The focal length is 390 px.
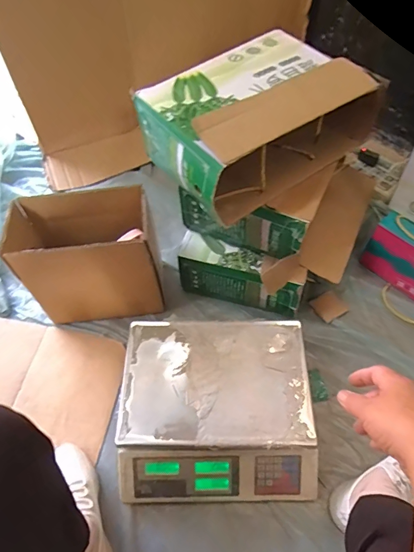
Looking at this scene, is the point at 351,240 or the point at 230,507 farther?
the point at 351,240

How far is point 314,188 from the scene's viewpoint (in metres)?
0.739

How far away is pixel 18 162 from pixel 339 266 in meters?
1.032

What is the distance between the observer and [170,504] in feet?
2.242

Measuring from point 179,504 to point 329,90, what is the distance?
0.760 meters

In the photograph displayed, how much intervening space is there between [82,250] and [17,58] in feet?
1.881

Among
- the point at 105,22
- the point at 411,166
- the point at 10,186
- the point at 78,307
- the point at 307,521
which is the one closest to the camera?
the point at 307,521

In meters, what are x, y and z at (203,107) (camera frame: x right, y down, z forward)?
(-0.005, -0.283, 0.664)

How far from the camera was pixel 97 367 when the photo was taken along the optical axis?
819 mm

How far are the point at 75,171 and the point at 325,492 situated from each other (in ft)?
3.437

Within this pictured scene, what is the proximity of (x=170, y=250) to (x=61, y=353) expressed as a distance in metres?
0.354

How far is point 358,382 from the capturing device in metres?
0.434

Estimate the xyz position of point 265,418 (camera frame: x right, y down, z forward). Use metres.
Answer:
(0.100, 0.244, 0.675)

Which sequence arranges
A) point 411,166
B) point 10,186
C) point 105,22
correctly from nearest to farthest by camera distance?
1. point 411,166
2. point 105,22
3. point 10,186

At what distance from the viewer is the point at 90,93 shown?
46.01 inches

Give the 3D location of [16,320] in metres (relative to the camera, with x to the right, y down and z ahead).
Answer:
(-0.447, 0.105, 0.926)

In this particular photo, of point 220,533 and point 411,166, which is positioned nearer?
point 220,533

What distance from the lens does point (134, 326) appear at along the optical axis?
2.519 feet

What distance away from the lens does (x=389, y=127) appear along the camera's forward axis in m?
1.136

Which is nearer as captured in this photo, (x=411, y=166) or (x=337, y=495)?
(x=337, y=495)

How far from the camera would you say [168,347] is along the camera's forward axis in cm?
74.5

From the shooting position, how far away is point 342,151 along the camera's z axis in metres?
0.778

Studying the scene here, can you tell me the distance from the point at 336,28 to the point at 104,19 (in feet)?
2.102
